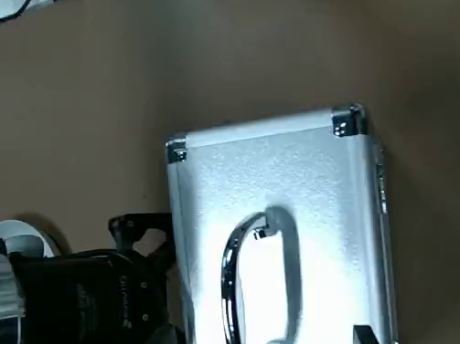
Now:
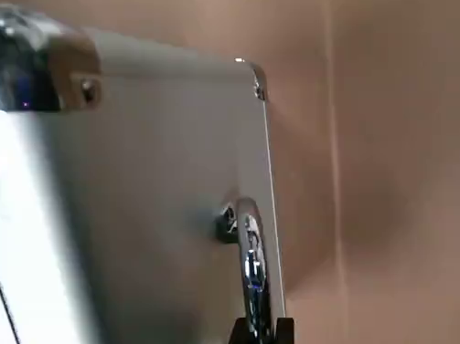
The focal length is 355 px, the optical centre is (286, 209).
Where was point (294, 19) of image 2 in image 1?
[419, 81]
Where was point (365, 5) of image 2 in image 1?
out of view
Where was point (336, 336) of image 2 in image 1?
out of view
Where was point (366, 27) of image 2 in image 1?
out of view
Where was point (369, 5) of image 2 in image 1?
out of view
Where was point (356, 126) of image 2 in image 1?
out of view
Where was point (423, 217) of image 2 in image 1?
out of view
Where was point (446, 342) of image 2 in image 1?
out of view
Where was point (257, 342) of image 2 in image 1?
on the gripper
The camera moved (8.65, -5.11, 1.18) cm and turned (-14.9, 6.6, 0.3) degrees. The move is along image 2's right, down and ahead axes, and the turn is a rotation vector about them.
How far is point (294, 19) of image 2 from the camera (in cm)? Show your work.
In image 1: (419, 81)
Lens distortion: small
Without the rotation = (419, 81) rotated by (14.9, -6.6, -0.3) degrees = (388, -30)
Disparity in x = 388 − 294 = 94 px
Pixels from centre = 388 − 286 = 102 px
Depth = (focal length × move right − pixels from centre × move ahead) ÷ disparity = (355 × 8.65 − 102 × 1.18) ÷ 94 = (3070.75 − 120.36) ÷ 94 = 2950.39 ÷ 94 = 31.4 cm
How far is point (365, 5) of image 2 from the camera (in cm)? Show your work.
In image 1: out of view, so can't triangulate
Depth ≈ 29.9 cm
